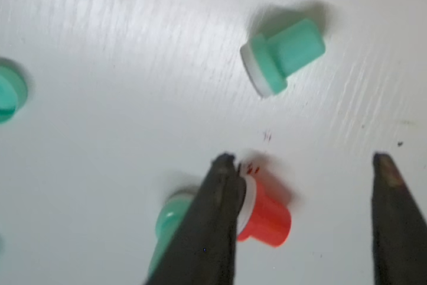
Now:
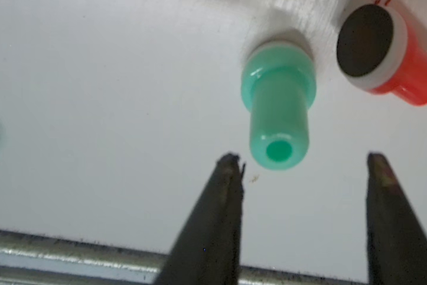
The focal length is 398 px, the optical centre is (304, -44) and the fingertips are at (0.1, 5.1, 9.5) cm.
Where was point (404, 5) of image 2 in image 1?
[268, 173]
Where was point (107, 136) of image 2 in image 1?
[72, 250]
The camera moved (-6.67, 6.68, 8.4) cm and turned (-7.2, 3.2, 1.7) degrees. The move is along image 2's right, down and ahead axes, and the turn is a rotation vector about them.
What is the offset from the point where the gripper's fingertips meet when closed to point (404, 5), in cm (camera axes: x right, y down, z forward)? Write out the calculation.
In image 1: (268, 173)
Lens distortion: small
With the camera's turn undone = (268, 173) rotated by (7.2, -3.2, -1.7) degrees = (254, 114)
Shift in x = 254 − 404 = -150 px
Pixels from centre = 254 − 304 = -50 px
Depth = (focal length × move right − pixels from centre × move ahead) ÷ shift = (398 × (-6.67) − (-50) × 8.4) ÷ (-150) = (-2654.66 − (-420)) ÷ (-150) = -2234.66 ÷ (-150) = 14.9 cm
Right of the camera = (x − centre x) × depth ÷ focal length = (404 − 304) × 14.9 ÷ 398 = 3.7 cm
Down from the camera = (y − centre y) × depth ÷ focal length = (5 − (-44)) × 14.9 ÷ 398 = 1.8 cm
Offset = (right, down, depth) − fingertips = (3.7, 1.8, 14.9) − (0.1, 5.1, 9.5) = (3.6, -3.3, 5.4) cm
Would the fingertips close on that exact spot? no
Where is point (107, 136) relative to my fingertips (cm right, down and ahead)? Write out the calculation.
In image 1: (72, 250)
Lens distortion: small, but non-square pixels can throw off triangulation
Depth by eye ≈ 15.2 cm
Right of the camera ≈ -7.6 cm
Down from the camera ≈ 6.5 cm
Offset = (right, down, depth) − fingertips = (-7.6, 6.5, 15.2) − (0.1, 5.1, 9.5) = (-7.7, 1.4, 5.7) cm
Would the fingertips close on that exact spot? no
